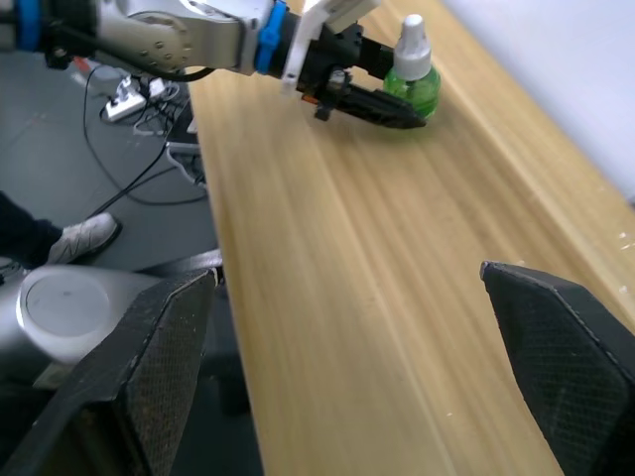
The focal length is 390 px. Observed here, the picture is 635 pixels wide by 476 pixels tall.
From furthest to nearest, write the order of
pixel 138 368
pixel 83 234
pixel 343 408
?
pixel 83 234
pixel 343 408
pixel 138 368

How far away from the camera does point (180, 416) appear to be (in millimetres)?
76

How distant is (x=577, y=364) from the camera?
6.6cm

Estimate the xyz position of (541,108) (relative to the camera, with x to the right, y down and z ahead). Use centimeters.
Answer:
(20.2, -11.7, 34.4)

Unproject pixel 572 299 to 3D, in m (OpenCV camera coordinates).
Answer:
(0.047, 0.011, 0.071)

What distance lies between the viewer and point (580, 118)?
30.7cm

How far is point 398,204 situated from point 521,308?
0.222 metres

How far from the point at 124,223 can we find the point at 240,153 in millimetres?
1030

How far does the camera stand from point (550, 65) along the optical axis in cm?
32.2

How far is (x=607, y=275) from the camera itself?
0.252 m

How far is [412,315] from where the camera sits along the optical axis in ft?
0.832

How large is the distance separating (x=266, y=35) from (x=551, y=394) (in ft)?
0.951

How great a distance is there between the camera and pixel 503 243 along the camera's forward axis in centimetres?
27.3

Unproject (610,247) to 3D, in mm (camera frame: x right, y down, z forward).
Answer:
(201, 6, 261)

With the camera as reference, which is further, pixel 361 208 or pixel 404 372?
pixel 361 208

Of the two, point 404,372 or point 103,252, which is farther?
point 103,252

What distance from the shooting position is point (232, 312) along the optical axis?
10.55 inches

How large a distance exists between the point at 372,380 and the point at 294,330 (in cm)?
5.9

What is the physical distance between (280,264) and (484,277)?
0.649 ft

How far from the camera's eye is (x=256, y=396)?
0.238 metres

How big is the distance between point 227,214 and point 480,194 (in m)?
0.200

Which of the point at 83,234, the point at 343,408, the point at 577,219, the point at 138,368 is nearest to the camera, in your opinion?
the point at 138,368

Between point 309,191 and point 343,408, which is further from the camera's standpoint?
point 309,191
